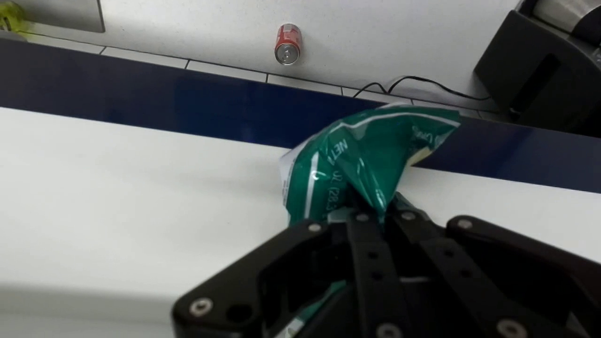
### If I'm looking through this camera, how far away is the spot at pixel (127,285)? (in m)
0.343

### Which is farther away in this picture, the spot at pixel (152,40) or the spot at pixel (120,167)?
spot at pixel (152,40)

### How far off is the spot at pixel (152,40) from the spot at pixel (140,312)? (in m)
0.682

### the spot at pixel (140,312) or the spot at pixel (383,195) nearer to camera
spot at pixel (383,195)

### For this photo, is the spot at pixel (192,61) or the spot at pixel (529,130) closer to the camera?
spot at pixel (529,130)

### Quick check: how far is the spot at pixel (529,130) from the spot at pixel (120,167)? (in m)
0.323

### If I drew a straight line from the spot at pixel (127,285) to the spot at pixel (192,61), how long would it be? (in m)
0.664

